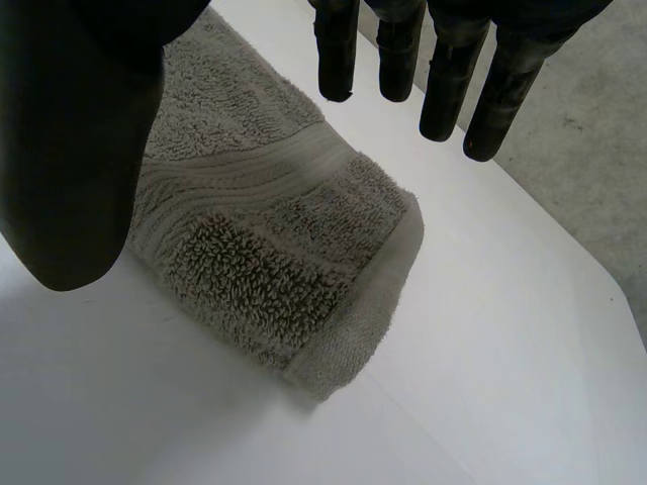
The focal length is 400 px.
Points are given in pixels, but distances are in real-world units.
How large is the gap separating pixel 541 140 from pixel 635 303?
0.293 meters

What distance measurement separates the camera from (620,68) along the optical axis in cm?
51.6

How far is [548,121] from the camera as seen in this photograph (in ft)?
1.885

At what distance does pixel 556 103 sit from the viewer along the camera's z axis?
0.562m

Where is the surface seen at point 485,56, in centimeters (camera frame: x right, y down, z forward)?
(24.4, -27.0, 58.1)

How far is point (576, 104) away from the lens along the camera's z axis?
1.809 feet

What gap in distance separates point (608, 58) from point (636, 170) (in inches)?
6.21

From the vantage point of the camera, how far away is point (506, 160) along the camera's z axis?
2.024 feet

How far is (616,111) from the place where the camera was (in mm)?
534

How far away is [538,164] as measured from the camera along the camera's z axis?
1.971 feet

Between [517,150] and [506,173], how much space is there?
0.037 meters

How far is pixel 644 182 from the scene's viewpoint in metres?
0.549

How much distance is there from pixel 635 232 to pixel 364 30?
1.683 feet

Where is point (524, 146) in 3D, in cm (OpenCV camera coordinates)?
(31.0, -14.2, 60.1)

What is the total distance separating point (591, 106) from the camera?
0.545m

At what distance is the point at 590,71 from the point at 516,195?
0.616 ft

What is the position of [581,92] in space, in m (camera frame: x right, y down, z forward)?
(0.361, -0.203, 0.544)
